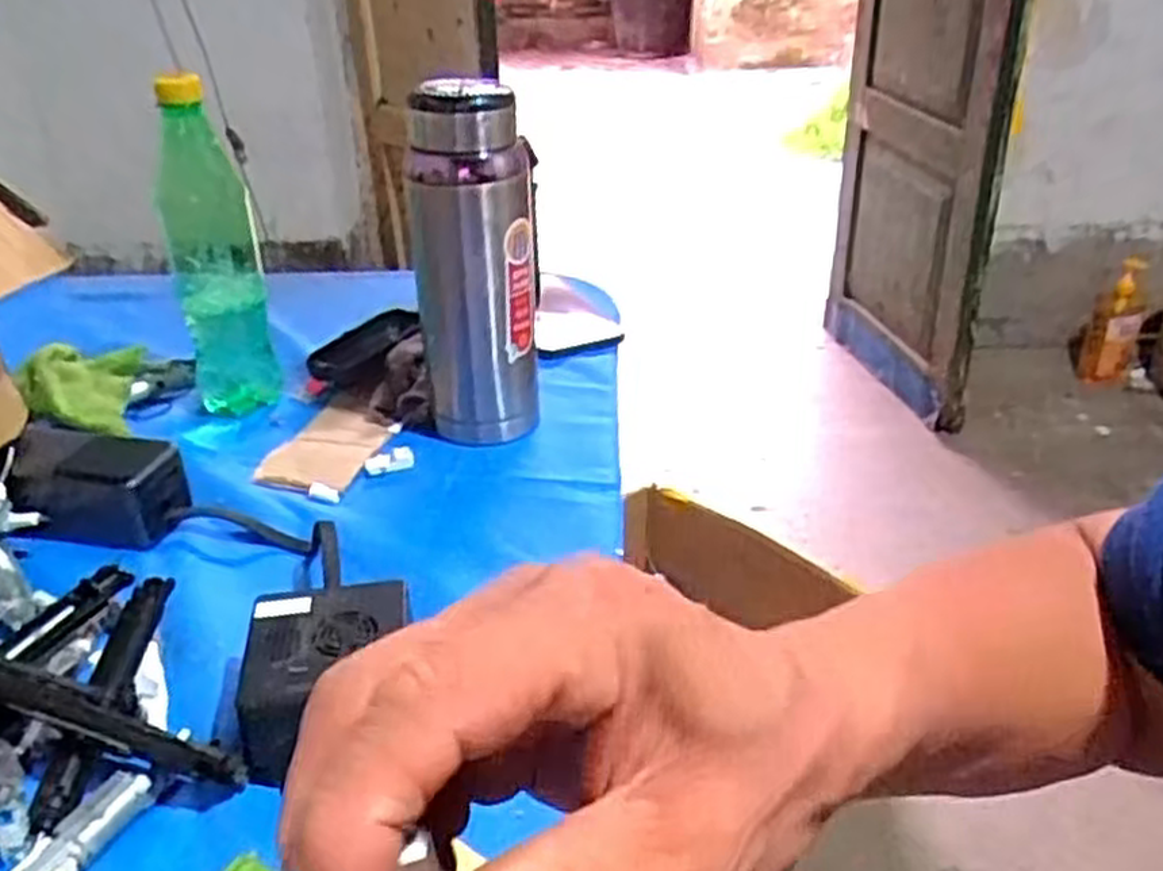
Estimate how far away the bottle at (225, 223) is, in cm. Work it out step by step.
Edge pixels: (174, 72), (249, 411)
Actual size ≈ 24.9 cm
Size in pixels = √((249 − 174)² + (411 − 72)²) = 347 px
Focal length ≈ 980 px
Distance = focal length × actual size ÷ size in pixels = 980 × 24.9 ÷ 347 = 70.3 cm
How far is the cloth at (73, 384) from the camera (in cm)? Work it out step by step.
Edge pixels: (16, 370), (143, 369)
Actual size ≈ 9.5 cm
Size in pixels = √((143 − 16)² + (370 − 369)²) = 127 px
Distance = focal length × actual size ÷ size in pixels = 980 × 9.5 ÷ 127 = 73.3 cm
